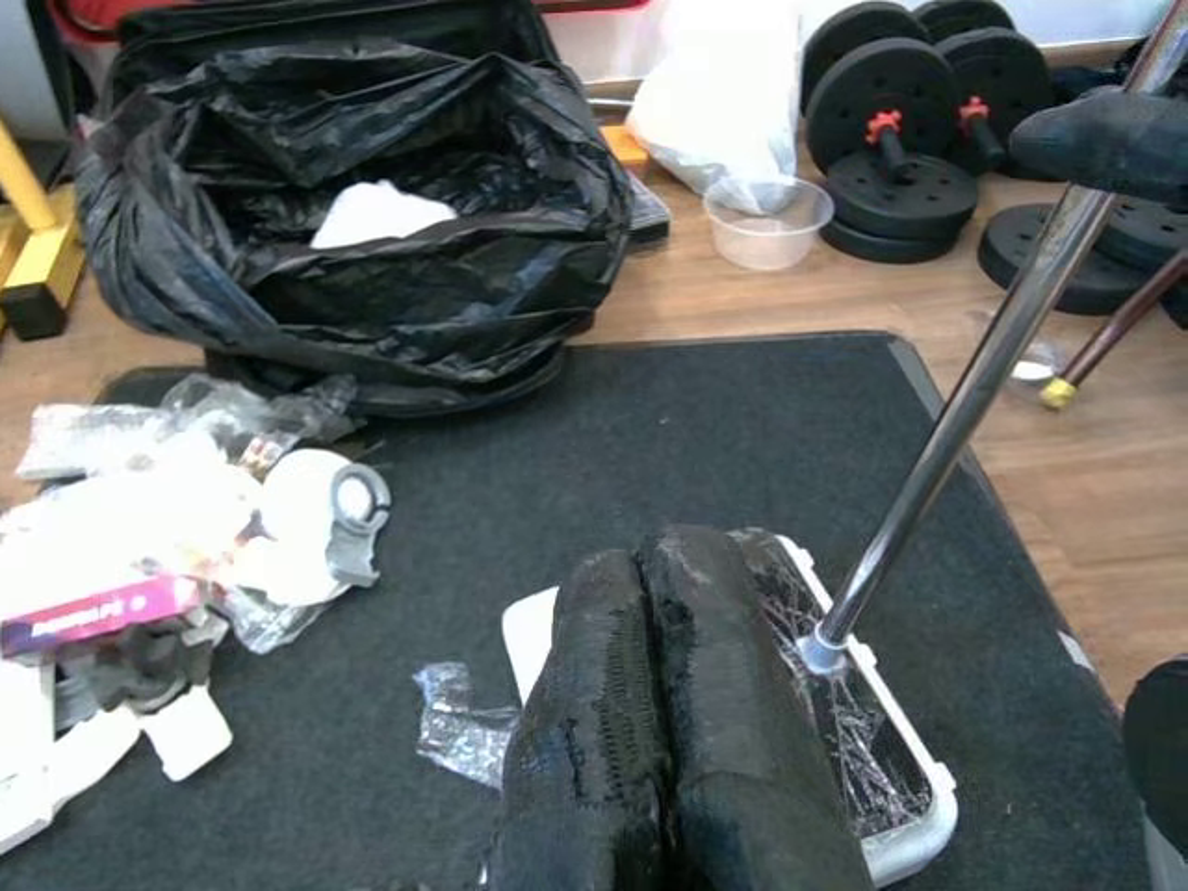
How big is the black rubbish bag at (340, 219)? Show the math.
Actual size ≈ 51.2 cm
Edge pixels: (79, 183), (621, 259)
Apparent size = √((621 - 79)² + (259 - 183)²) = 547 px
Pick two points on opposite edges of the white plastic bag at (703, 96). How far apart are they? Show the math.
Actual size ≈ 23.9 cm
Edge pixels: (635, 96), (797, 96)
Apparent size = 797 - 635 = 162 px
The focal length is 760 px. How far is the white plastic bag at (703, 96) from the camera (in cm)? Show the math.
Depth = focal length × actual size / apparent size = 760 × 23.9 / 162 = 112.1 cm
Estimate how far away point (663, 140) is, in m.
1.13
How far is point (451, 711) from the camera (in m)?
0.58
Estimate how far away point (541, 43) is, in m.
0.86
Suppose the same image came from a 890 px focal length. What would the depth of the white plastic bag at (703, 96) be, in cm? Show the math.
Depth = focal length × actual size / apparent size = 890 × 23.9 / 162 = 131.3 cm
